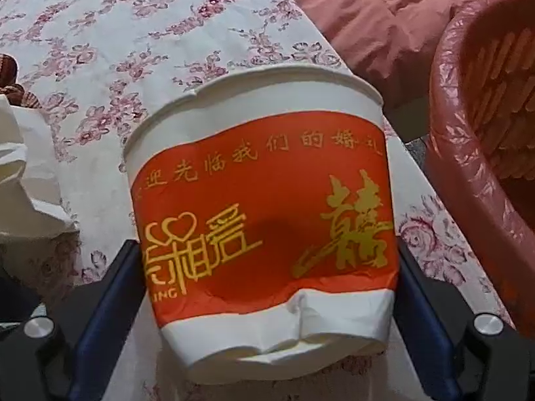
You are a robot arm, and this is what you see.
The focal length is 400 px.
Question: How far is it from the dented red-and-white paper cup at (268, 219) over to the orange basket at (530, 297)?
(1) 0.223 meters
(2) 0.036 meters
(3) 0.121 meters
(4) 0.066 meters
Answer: (3) 0.121 meters

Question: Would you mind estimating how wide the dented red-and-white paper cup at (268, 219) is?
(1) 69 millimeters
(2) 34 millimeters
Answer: (1) 69 millimeters

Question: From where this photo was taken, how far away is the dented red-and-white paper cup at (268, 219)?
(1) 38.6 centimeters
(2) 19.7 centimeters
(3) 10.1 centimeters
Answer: (3) 10.1 centimeters

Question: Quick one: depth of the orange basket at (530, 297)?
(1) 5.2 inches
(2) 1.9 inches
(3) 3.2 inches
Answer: (1) 5.2 inches

